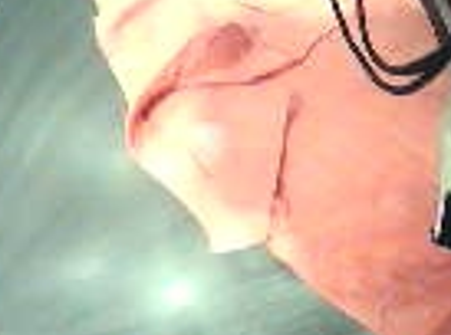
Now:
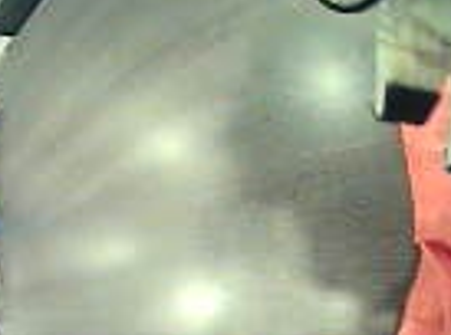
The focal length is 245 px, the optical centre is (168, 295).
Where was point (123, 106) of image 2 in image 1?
[25, 115]
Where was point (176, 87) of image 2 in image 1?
[51, 90]
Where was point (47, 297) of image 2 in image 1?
[7, 286]
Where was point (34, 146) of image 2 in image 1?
out of view
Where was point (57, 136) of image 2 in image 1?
out of view
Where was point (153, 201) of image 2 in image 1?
[52, 171]
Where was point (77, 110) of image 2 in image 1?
out of view
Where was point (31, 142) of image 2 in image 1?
out of view
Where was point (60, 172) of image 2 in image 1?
out of view
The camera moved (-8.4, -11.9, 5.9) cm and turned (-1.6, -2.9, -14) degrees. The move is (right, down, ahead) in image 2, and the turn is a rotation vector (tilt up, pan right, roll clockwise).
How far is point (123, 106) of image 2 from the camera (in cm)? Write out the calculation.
Same point in image 1: (25, 115)
Lens distortion: too large to triangulate
Depth ≈ 24.6 cm
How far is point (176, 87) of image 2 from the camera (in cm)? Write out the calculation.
Same point in image 1: (51, 90)
Lens distortion: too large to triangulate
Depth ≈ 20.1 cm
